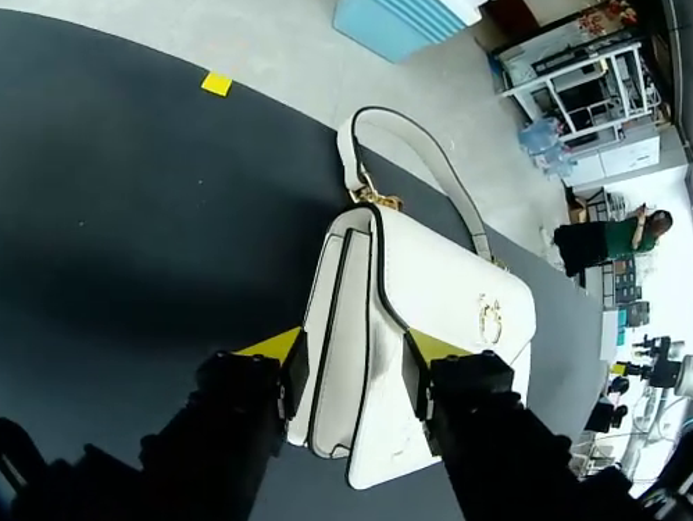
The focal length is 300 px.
depth reading for the white bag near (446, 302) - 141mm
distance from camera to the point at (221, 324) - 132mm
the point at (540, 204) depth (from camera) - 2894mm
the point at (174, 395)/the point at (478, 279) closer to camera - The point at (174, 395)
